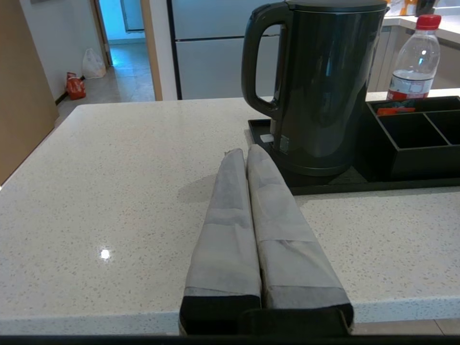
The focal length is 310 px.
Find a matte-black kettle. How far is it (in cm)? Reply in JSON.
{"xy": [329, 28], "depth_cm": 38.7}
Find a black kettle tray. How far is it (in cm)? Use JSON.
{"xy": [357, 180], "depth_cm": 49.8}
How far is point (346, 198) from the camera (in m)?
0.47
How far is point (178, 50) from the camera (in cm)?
186.8
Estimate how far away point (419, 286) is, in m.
0.34
